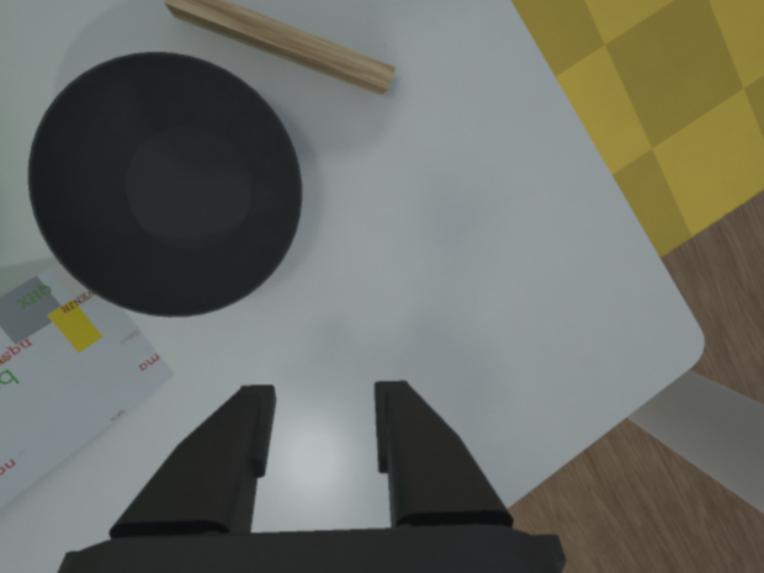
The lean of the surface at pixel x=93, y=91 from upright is 15 degrees.
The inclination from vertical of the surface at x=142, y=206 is 90 degrees.
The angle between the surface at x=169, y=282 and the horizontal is 56 degrees.
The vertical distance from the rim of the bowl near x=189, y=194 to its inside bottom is 38 mm.
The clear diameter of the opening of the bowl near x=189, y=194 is 95 mm.
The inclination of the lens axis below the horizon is 75 degrees.
